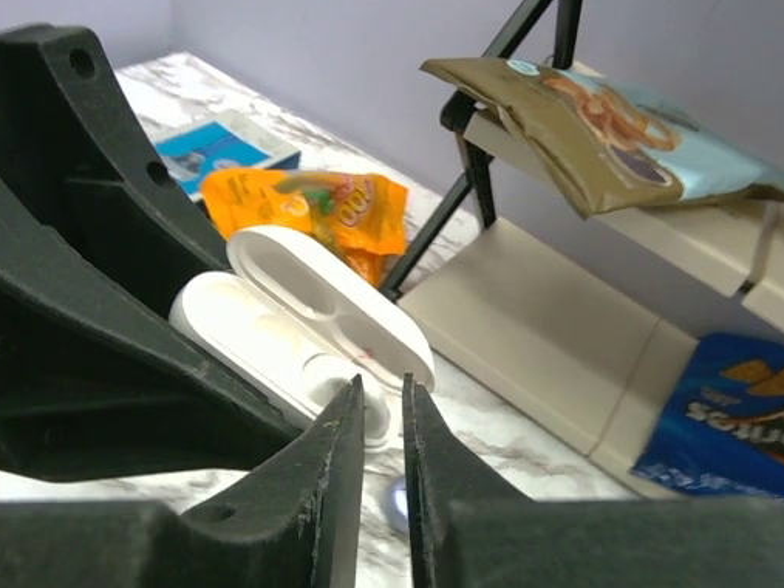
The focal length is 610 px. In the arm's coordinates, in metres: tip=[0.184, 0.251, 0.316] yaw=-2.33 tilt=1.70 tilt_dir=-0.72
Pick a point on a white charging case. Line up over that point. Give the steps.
White charging case: pixel (296, 321)
Where the gripper would land: (368, 437)
Error right in the picture ≈ -0.024 m
Error up in the picture ≈ 0.021 m
Picture right, in the arm's axes = (cos(yaw), sin(yaw)) = (cos(-2.33), sin(-2.33)) = (-0.688, -0.725)
Picture up, in the arm's axes = (-sin(yaw), cos(yaw)) = (0.725, -0.688)
Move = error right · picture right + error up · picture up = -0.024 · (-0.688, -0.725) + 0.021 · (0.725, -0.688) = (0.032, 0.003) m
Target = tip + move = (0.184, 0.251) + (0.032, 0.003) = (0.216, 0.254) m
Length of the move = √(0.032² + 0.003²) = 0.032 m
Lined up already (within 0.02 m)? 0.032 ≥ 0.02, so no
